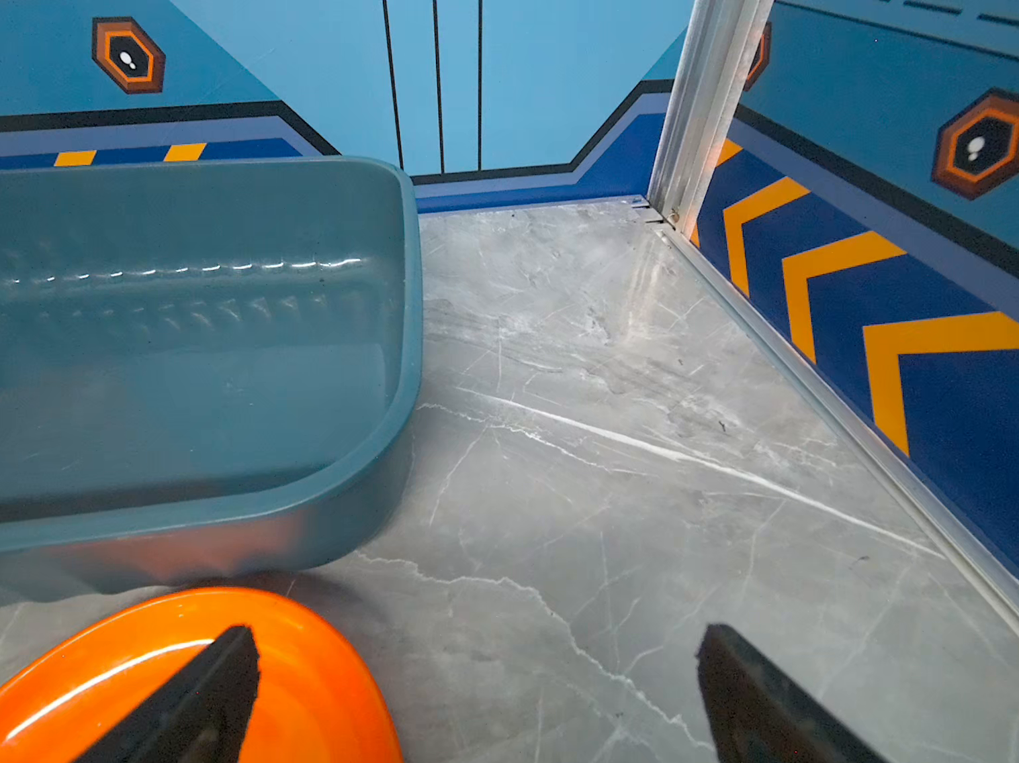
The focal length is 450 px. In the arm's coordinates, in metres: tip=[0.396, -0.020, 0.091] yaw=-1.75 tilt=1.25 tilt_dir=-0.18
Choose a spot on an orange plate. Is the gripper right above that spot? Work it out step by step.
Orange plate: at (318, 753)
Where the gripper would land: (472, 733)
Gap right in the picture ≈ -0.049 m
Gap up in the picture ≈ -0.006 m
Picture right, in the arm's axes = (cos(yaw), sin(yaw)) = (cos(-1.75), sin(-1.75)) = (-0.178, -0.984)
Picture up, in the arm's axes = (-sin(yaw), cos(yaw)) = (0.984, -0.178)
Move = gap right × picture right + gap up × picture up = -0.049 × (-0.178, -0.984) + (-0.006) × (0.984, -0.178) = (0.003, 0.049) m
Goal = tip + move = (0.396, -0.020) + (0.003, 0.049) = (0.399, 0.029) m
Distance to move = √(0.003² + 0.049²) = 0.049 m
Lined up (within 0.02 m)? 0.049 ≥ 0.02, so no
